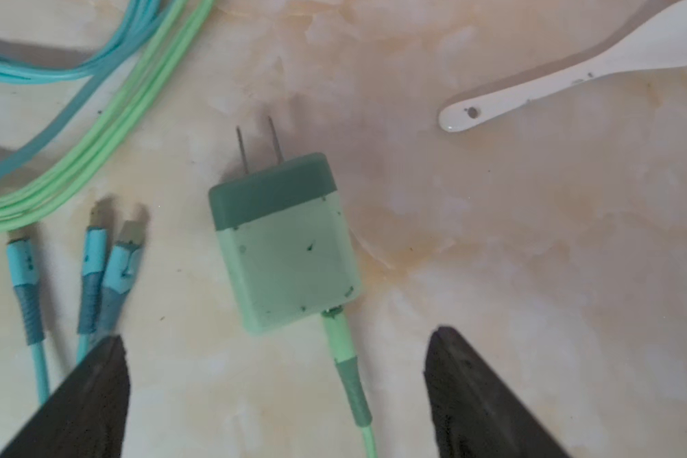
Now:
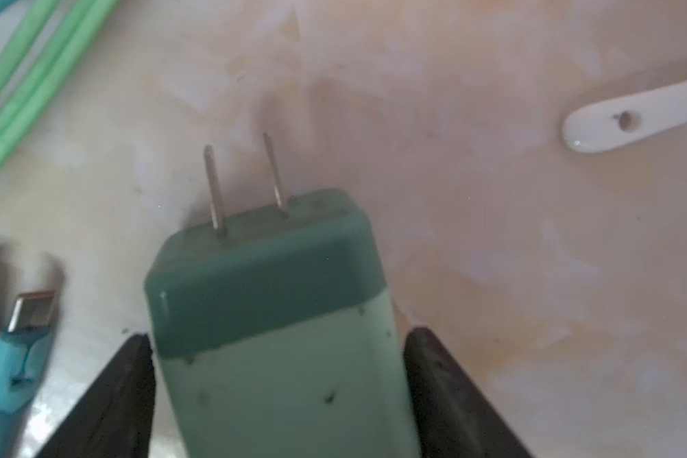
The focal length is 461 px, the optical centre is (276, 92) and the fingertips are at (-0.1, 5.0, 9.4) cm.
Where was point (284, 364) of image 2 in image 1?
[285, 229]
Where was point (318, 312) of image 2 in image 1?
[302, 200]
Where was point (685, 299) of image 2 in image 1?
[522, 220]
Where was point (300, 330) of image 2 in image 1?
[292, 210]
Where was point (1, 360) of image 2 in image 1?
[115, 258]
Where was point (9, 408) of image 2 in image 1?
[119, 289]
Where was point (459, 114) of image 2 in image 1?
[378, 112]
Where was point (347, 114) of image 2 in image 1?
[312, 114]
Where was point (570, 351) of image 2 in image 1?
[457, 255]
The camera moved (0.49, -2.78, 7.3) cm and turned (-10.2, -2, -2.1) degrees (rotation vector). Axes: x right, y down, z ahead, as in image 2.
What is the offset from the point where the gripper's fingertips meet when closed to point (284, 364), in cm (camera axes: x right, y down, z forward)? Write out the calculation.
Same point in image 1: (285, 229)
Lens distortion: small
Corrected for the turn = (285, 229) rotated by (10.2, 2, 2.1) degrees = (297, 144)
Shift in y = 144 - 364 = -220 px
Pixels from centre = 144 - 92 = 52 px
Depth = (focal length · move down - pixels from centre · move ahead) / shift = (461 · (-2.78) - 52 · 7.3) / (-220) = (-1281.58 - 379.6) / (-220) = -1661.18 / (-220) = 7.6 cm
Right of the camera ≈ 0.1 cm
Down from the camera ≈ 4.2 cm
Offset = (right, down, depth) - fingertips = (0.1, 4.2, 7.6) - (-0.1, 5.0, 9.4) = (0.2, -0.8, -1.8) cm
Between the fingers? maybe
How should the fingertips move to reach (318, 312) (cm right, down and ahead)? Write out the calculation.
Same point in image 1: (302, 200)
Lens distortion: small
Corrected for the turn = (302, 200) rotated by (10.2, 2, 2.1) degrees = (315, 117)
Shift in y = 117 - 312 = -195 px
Pixels from centre = 117 - 92 = 25 px
Depth = (focal length · move down - pixels from centre · move ahead) / shift = (461 · (-2.78) - 25 · 7.3) / (-195) = (-1281.58 - 182.5) / (-195) = -1464.08 / (-195) = 7.5 cm
Right of the camera ≈ 0.7 cm
Down from the camera ≈ 3.3 cm
Offset = (right, down, depth) - fingertips = (0.7, 3.3, 7.5) - (-0.1, 5.0, 9.4) = (0.8, -1.7, -1.9) cm
Between the fingers? no
